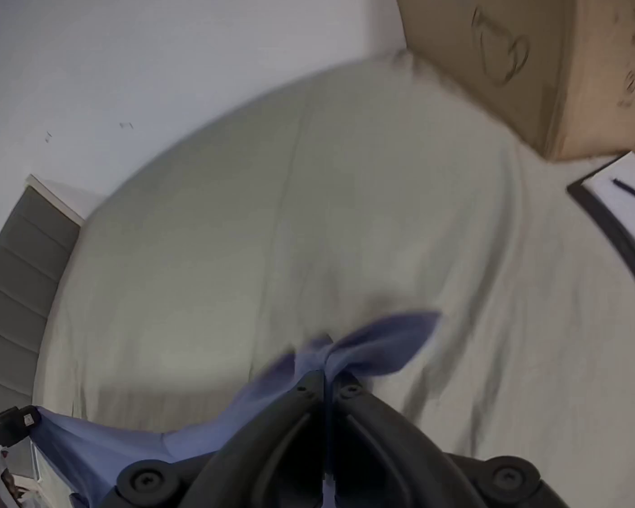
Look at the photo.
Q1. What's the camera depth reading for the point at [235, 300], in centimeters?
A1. 29.3

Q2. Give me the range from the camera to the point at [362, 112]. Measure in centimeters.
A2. 41.7

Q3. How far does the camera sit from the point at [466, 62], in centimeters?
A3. 33.9

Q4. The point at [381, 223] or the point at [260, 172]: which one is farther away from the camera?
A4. point at [260, 172]

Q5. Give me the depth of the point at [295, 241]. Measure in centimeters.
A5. 30.6

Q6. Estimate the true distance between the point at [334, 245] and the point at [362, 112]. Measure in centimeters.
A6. 28.8

